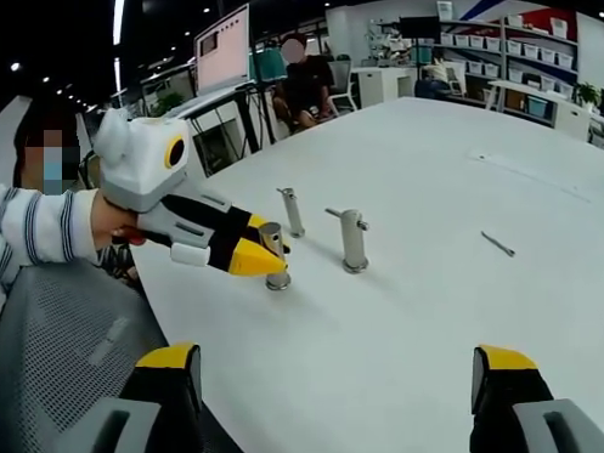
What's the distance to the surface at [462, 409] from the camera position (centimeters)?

12.2 centimeters or so.

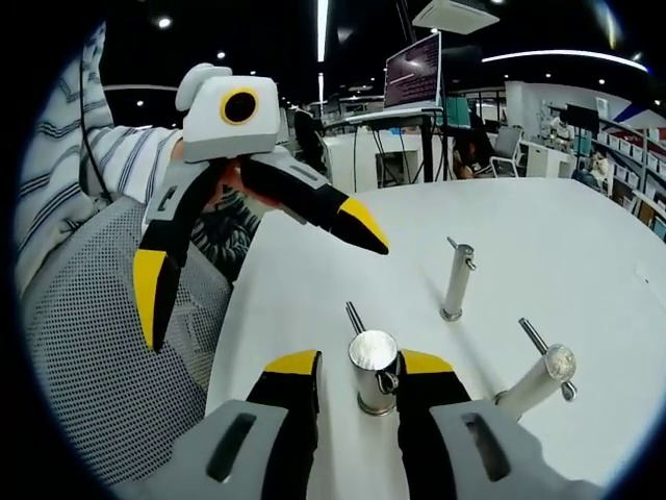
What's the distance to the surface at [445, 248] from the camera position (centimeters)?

24.1 centimeters or so.

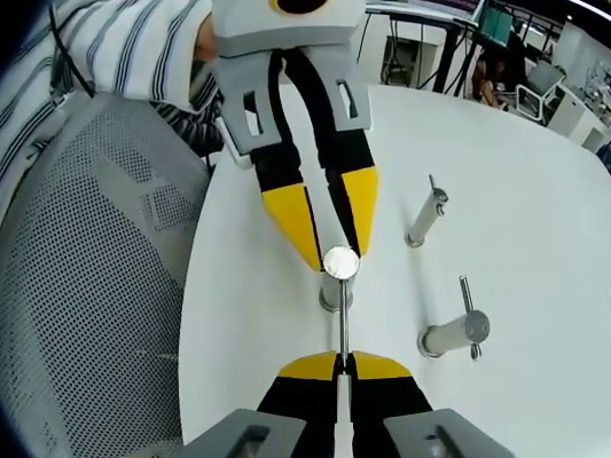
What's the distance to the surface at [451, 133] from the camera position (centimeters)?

30.0 centimeters or so.

